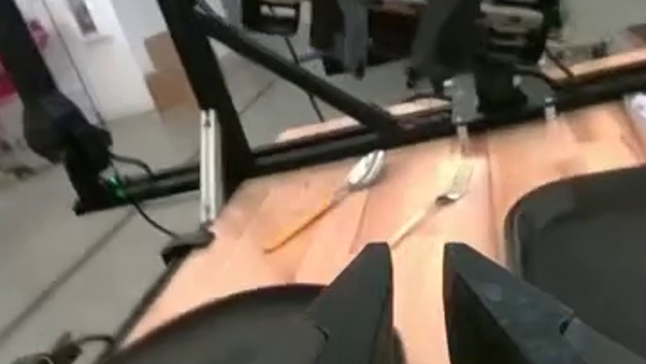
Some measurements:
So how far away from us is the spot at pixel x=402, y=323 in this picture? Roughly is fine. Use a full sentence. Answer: Along the camera's viewing axis, the spot at pixel x=402, y=323 is 0.45 metres out.
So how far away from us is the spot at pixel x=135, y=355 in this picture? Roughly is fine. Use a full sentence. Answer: Along the camera's viewing axis, the spot at pixel x=135, y=355 is 0.50 metres out.
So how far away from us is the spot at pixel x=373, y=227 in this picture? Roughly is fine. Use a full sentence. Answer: Along the camera's viewing axis, the spot at pixel x=373, y=227 is 0.59 metres out.
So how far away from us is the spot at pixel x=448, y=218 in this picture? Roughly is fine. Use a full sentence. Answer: Along the camera's viewing axis, the spot at pixel x=448, y=218 is 0.56 metres out.
